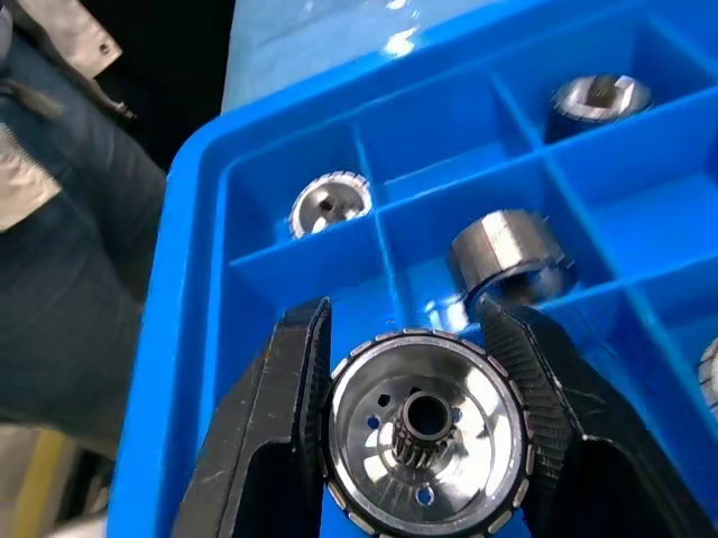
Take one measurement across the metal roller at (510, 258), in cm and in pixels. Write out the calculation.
Physical span ≈ 3.0 cm
Opposite edges: (458, 275), (557, 244)
Apparent span = √((557 - 458)² + (275 - 244)²) = 104 px
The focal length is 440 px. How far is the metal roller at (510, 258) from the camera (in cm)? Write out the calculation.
Depth = focal length × physical span / apparent span = 440 × 3.0 / 104 = 12.7 cm
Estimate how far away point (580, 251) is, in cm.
12.8
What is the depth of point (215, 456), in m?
0.06
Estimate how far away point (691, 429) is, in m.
0.10
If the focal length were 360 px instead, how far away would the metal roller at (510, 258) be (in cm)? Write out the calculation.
Depth = focal length × physical span / apparent span = 360 × 3.0 / 104 = 10.4 cm
